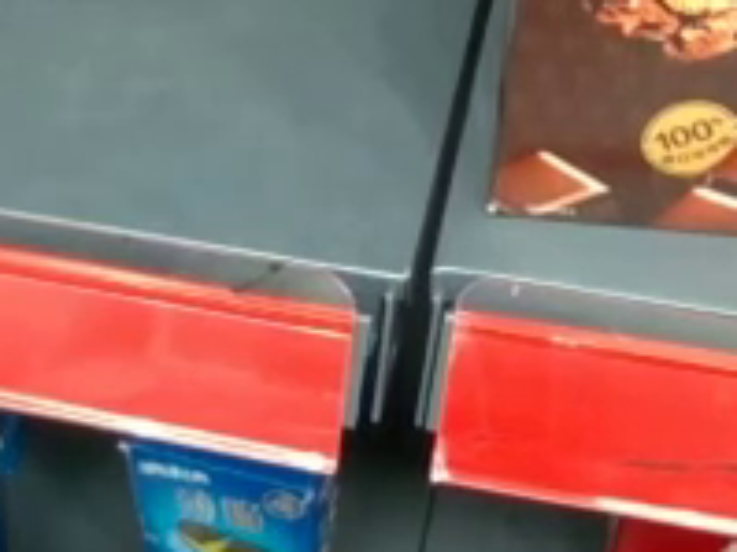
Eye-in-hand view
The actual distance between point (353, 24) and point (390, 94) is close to 1.3 inches.
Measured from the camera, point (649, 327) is 11.1 inches away.
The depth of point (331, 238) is 11.4 inches.
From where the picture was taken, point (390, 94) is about 13.0 inches away.
